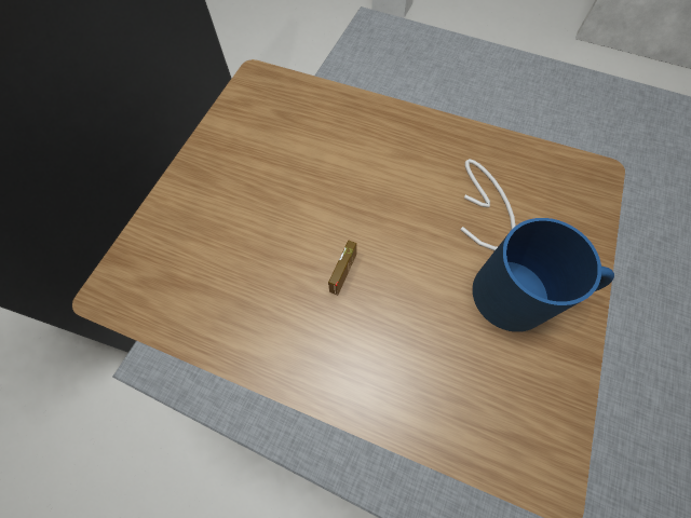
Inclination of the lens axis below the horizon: 66 degrees
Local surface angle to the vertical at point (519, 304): 0 degrees
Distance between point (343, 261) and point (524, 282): 8 inches
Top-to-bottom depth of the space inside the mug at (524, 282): 4 inches
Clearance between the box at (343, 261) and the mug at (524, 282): 5 inches
